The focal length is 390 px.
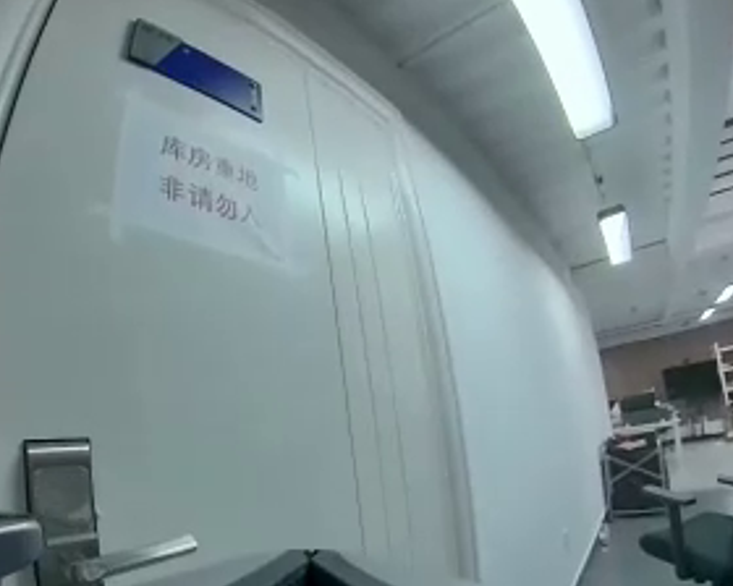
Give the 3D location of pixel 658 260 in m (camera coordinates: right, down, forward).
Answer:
(3.043, -0.442, 3.767)

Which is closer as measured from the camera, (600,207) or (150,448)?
(150,448)

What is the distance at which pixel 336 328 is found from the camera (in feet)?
2.349

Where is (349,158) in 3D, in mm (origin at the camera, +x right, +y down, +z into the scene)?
(-37, -325, 953)

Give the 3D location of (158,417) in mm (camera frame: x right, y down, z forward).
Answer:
(-244, 140, 406)

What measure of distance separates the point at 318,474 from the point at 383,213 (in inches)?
25.54

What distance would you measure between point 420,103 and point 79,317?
1552mm

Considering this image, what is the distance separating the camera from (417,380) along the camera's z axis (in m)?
0.878

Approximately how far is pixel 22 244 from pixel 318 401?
471 millimetres

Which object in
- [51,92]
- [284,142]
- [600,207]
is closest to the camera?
[51,92]

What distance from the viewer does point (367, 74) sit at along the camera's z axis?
1.272 metres

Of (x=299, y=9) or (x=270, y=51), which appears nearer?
(x=270, y=51)

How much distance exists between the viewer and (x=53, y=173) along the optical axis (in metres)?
0.396

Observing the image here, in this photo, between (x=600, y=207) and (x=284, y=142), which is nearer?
(x=284, y=142)

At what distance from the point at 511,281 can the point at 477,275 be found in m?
0.443

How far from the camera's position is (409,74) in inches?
64.02

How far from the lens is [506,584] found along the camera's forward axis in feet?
3.201

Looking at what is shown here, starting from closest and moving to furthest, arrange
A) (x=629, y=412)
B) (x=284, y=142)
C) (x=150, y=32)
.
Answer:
1. (x=150, y=32)
2. (x=284, y=142)
3. (x=629, y=412)

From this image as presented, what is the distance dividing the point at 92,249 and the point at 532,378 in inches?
66.88

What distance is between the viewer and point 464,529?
0.832m

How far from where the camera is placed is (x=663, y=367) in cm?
389.0

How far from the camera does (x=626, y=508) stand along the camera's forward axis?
254.7 cm

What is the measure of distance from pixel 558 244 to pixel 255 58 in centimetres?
317.3
